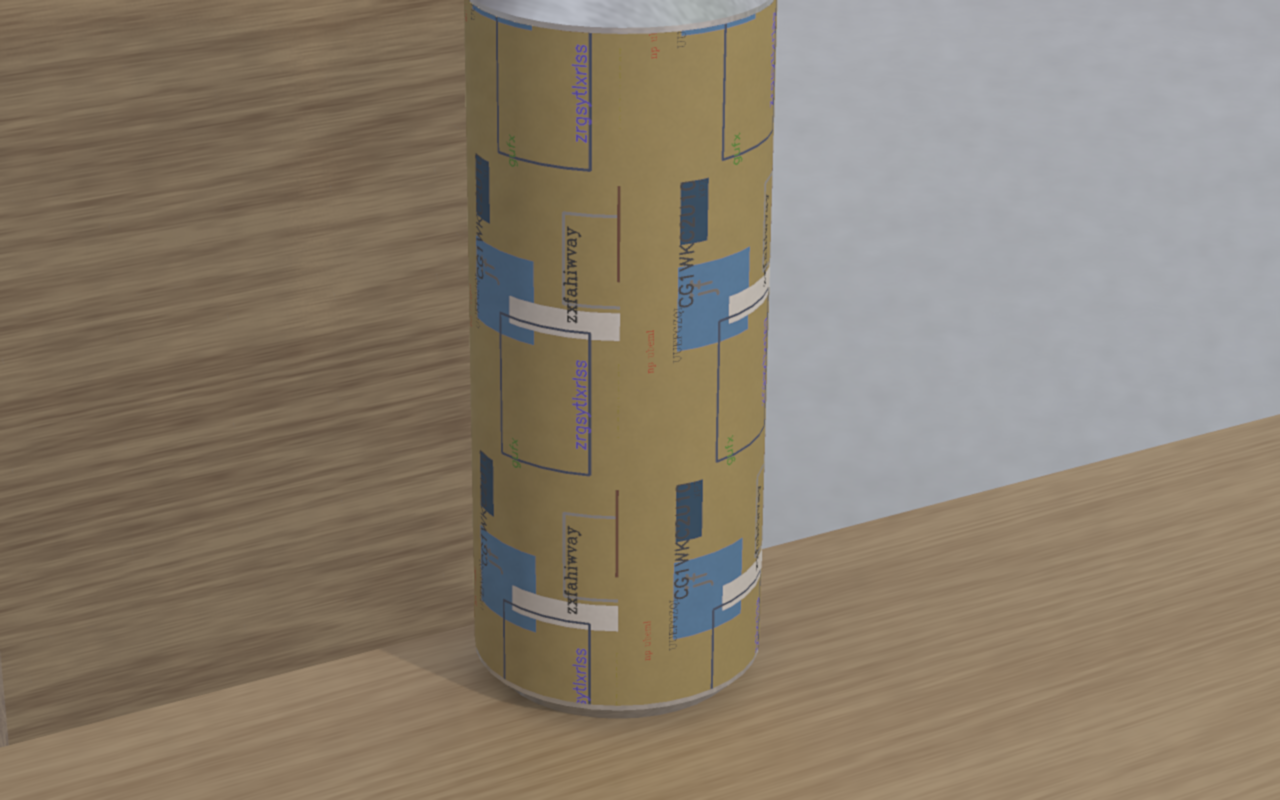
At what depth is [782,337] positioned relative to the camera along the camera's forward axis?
8.424 ft

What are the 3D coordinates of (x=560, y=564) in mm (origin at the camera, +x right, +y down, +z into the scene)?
(-14, 29, 510)

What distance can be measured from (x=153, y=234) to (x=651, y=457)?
1.16 m

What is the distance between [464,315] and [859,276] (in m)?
1.01

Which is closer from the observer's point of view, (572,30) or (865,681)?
(572,30)

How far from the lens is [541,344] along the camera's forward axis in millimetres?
494

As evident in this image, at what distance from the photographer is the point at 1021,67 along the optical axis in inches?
130.09

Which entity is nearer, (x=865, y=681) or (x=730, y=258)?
(x=730, y=258)

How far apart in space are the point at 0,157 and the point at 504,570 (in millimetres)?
1102

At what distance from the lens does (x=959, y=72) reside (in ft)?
10.78

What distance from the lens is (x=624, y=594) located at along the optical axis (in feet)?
1.67

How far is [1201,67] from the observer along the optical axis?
130.31 inches

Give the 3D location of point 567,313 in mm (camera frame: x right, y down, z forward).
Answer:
(-12, -15, 490)

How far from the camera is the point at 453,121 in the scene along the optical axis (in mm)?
1696

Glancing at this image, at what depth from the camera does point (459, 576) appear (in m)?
1.81

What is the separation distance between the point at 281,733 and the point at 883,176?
247.8 centimetres

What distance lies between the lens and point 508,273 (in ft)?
1.62

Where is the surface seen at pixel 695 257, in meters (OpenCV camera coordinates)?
(0.009, -0.024, 0.488)

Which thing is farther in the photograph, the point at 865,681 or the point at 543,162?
the point at 865,681

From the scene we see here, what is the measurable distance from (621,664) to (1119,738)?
0.09 metres

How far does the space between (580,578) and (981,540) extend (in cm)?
11.5
